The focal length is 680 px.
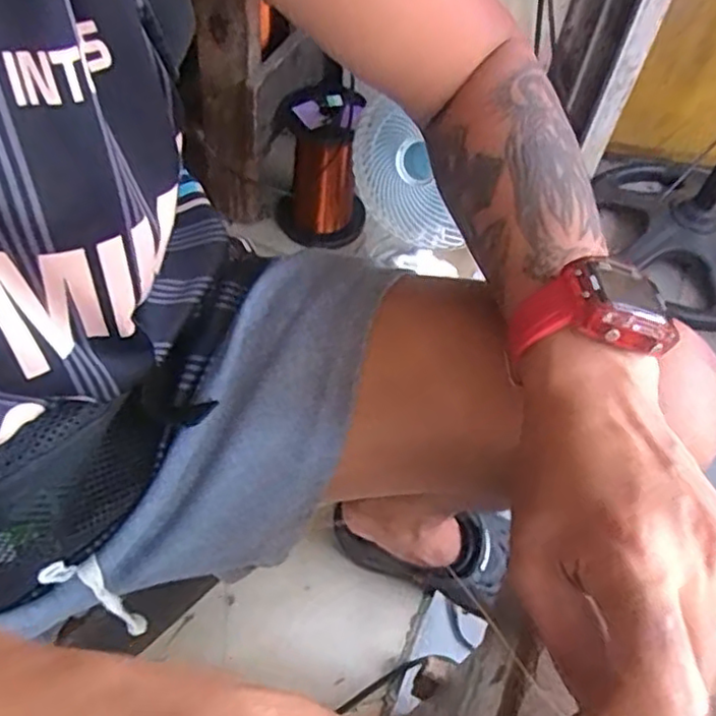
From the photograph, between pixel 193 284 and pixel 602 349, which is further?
pixel 193 284

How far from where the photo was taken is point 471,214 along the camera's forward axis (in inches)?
13.87

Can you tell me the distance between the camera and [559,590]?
0.744 feet

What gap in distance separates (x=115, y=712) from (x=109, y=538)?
0.194 meters

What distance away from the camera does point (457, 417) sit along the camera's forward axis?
1.199ft

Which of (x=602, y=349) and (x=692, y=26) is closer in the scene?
(x=602, y=349)

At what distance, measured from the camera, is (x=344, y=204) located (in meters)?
1.076

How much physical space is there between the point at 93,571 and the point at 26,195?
0.720 feet

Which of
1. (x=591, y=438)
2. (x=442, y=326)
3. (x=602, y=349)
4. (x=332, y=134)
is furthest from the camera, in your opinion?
(x=332, y=134)

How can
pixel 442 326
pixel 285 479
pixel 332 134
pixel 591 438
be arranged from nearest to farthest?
1. pixel 591 438
2. pixel 442 326
3. pixel 285 479
4. pixel 332 134

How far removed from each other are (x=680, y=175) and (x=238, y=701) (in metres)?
1.424

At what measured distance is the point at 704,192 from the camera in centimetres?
132.1

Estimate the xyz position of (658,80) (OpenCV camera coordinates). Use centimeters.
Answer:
(63.9, -58.9, 144.4)

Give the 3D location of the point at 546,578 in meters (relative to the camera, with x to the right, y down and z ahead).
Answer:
(0.064, 0.075, 0.230)

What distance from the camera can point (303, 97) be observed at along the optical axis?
3.067 feet

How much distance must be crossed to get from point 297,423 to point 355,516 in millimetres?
339

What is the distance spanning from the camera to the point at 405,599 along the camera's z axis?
0.764 metres

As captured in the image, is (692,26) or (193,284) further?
(692,26)

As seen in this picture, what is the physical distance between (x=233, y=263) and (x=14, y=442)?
7.45 inches

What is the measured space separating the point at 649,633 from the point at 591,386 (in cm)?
10.5

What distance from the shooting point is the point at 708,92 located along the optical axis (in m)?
1.355

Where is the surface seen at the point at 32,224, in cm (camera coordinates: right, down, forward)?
(-12.3, -5.0, 25.6)

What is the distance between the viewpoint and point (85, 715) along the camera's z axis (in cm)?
20.2
